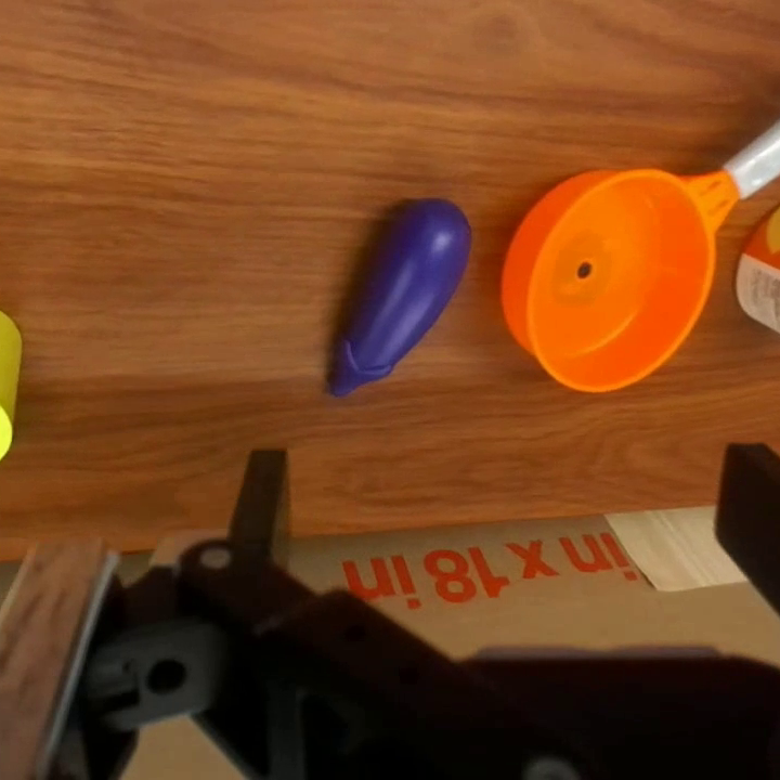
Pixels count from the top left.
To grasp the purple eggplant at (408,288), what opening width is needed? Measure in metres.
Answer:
About 0.029 metres.
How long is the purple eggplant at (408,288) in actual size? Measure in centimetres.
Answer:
Maybe 7.3 centimetres.
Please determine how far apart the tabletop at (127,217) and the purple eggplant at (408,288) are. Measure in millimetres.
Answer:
Just about 100 millimetres.
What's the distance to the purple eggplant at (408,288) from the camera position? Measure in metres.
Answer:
About 0.281 metres from the camera.
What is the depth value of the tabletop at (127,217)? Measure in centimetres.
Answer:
Its depth is about 27.2 centimetres.
